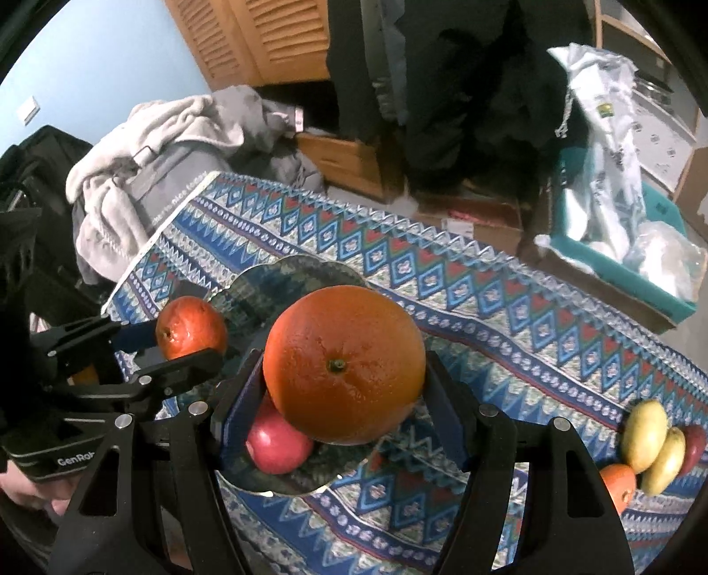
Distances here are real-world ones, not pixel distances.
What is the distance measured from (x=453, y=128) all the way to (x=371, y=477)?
19.43 inches

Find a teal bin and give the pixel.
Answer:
(664, 283)

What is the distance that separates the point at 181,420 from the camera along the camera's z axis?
66mm

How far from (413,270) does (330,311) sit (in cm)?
21.6

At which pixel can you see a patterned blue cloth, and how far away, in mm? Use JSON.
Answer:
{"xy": [509, 310], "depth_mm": 226}

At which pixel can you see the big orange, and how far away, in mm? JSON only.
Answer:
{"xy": [345, 367], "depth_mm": 86}

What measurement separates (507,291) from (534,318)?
0.130 ft

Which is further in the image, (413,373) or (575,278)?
(575,278)

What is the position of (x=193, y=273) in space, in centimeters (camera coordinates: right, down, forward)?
(-24.0, -2.1, 39.3)

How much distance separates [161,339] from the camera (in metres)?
0.132

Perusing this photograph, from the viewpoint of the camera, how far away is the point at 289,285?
1.025ft

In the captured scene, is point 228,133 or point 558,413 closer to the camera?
point 558,413

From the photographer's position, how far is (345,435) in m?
0.089

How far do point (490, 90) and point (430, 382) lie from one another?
49.9 cm

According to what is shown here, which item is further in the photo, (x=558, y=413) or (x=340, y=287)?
(x=558, y=413)

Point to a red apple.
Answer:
(695,442)

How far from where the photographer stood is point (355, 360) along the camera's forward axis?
0.286 feet

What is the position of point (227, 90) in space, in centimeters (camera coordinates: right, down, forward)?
(-34.8, -59.2, 61.6)

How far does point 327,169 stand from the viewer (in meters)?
0.863

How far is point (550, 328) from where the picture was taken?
0.212 meters

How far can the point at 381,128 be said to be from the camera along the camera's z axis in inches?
19.29
